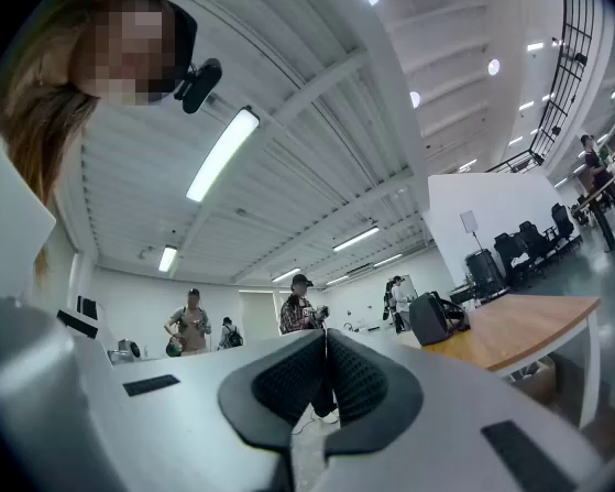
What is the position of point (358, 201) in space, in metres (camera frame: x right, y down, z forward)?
(0.909, -0.805, 2.866)

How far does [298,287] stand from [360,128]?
6.939 ft

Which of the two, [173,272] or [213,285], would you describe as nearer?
[173,272]

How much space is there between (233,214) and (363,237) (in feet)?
8.715

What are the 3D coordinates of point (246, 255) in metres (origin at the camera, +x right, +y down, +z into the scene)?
(-1.485, 0.240, 3.997)

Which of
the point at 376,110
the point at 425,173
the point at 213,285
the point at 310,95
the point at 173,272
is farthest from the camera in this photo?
the point at 213,285

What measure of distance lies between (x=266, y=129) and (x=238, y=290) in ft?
15.561

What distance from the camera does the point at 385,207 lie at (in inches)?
130.90

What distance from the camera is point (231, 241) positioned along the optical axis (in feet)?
10.977

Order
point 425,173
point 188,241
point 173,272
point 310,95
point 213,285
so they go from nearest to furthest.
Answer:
1. point 310,95
2. point 425,173
3. point 188,241
4. point 173,272
5. point 213,285

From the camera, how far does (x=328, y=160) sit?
2.142m

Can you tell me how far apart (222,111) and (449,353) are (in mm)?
2495

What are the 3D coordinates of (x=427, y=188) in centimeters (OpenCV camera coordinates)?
(221.9, -109.2, 255.5)

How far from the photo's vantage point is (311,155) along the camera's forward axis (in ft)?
6.680

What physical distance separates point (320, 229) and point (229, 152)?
2249mm

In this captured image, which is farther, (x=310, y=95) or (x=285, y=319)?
(x=285, y=319)

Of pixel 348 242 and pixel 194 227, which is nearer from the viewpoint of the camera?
pixel 194 227

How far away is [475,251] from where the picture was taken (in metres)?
2.433

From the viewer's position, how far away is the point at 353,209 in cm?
292.8

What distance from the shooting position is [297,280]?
6.278ft

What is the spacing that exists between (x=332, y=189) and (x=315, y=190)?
0.997ft

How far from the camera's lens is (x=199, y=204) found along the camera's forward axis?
2311 millimetres

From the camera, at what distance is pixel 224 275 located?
4705 millimetres
